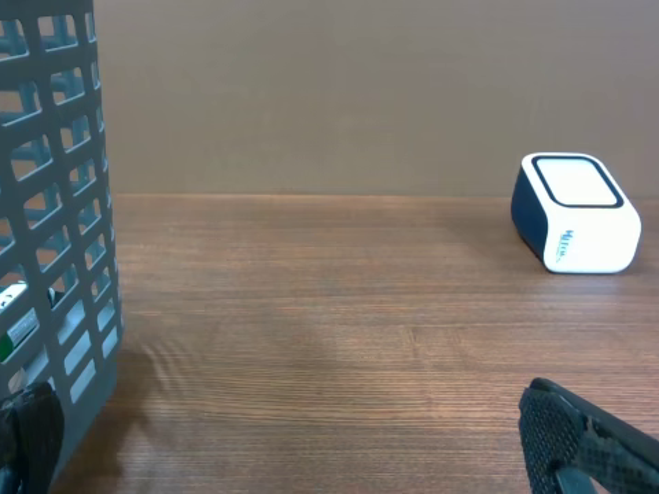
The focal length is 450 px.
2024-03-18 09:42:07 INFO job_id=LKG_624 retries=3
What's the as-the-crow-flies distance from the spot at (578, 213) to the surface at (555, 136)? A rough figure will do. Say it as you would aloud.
Twenty centimetres.
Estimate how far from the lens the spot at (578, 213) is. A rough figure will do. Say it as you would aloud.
Forty-five centimetres.
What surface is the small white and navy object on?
It is resting on a brown wood-grain tabletop.
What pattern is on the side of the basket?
A grid of rectangular holes
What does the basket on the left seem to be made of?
It seems to be made of grey plastic.
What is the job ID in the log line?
The job ID is LKG_624.
